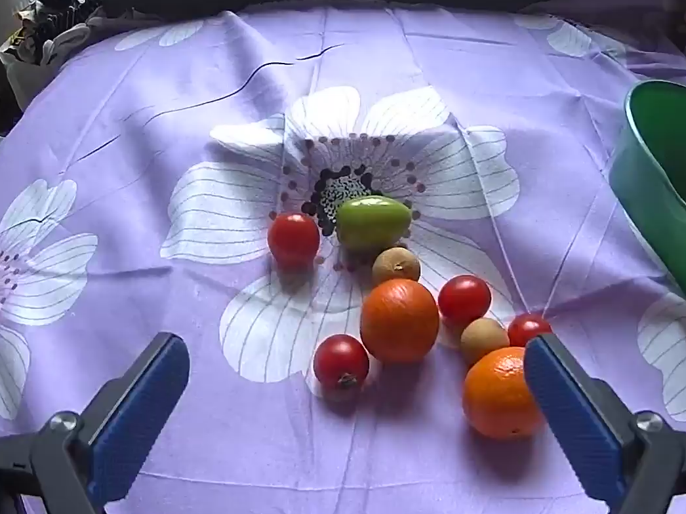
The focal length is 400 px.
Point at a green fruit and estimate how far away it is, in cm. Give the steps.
Pixel: (368, 223)
Opposite edges: (336, 223), (410, 223)
Size in the image = 410 - 336 = 74 px
True size ≈ 4.4 cm
Depth = focal length × true size / size in the image = 400 × 4.4 / 74 = 23.8 cm
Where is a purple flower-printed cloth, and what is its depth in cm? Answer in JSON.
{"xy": [278, 511], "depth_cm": 13.3}
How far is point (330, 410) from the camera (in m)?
0.18
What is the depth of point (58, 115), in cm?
34.9
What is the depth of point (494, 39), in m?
0.43
